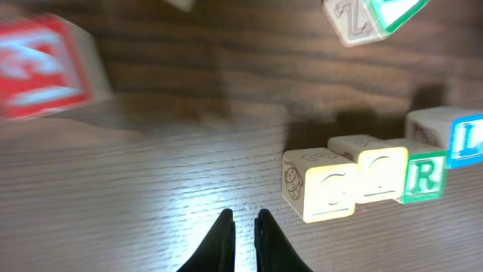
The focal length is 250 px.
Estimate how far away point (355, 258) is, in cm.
18.1
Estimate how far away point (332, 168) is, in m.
0.122
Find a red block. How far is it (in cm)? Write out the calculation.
Location: (53, 75)
Opposite edges: (38, 18), (58, 110)
Size in the image = √((58 − 38)² + (110 − 18)²) = 94 px
True size ≈ 3.1 cm
Depth = focal length × true size ÷ size in the image = 250 × 3.1 ÷ 94 = 8.2 cm
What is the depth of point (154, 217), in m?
0.137
